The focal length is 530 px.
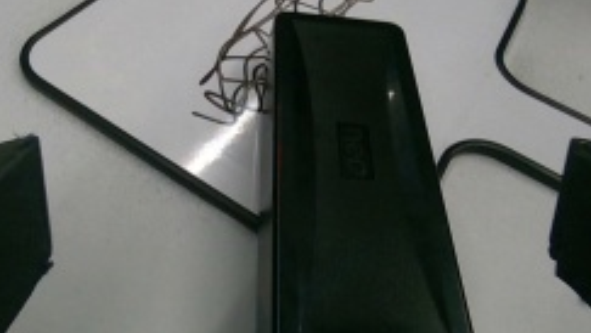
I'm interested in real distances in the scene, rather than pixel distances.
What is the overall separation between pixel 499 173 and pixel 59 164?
0.524ft

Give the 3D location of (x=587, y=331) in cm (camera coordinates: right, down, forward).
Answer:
(9.0, 5.1, 17.7)

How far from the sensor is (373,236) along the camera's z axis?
0.479ft

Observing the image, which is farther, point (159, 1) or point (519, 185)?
point (159, 1)

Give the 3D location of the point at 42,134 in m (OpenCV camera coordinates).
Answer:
(-0.090, -0.011, 0.180)

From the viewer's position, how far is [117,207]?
0.17 metres

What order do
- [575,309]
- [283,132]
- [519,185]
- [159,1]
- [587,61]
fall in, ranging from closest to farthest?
1. [283,132]
2. [575,309]
3. [519,185]
4. [159,1]
5. [587,61]

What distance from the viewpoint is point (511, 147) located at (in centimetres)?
21.2

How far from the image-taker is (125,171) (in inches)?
7.02

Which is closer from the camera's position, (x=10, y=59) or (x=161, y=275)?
(x=161, y=275)

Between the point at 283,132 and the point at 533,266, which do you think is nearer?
the point at 283,132

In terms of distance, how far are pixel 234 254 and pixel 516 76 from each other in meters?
0.15

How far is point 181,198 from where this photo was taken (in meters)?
0.18

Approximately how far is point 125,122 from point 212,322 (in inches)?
3.06

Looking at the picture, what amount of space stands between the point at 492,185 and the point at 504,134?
0.99 inches

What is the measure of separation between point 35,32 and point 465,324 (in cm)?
19.0

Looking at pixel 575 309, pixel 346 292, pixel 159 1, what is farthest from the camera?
pixel 159 1

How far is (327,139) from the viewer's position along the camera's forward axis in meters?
0.16

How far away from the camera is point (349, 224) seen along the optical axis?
147mm

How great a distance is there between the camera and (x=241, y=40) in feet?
0.72

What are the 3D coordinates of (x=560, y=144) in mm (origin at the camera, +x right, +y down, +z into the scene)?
(104, -9, 217)

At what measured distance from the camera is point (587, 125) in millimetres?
226

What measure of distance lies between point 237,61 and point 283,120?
6.3cm
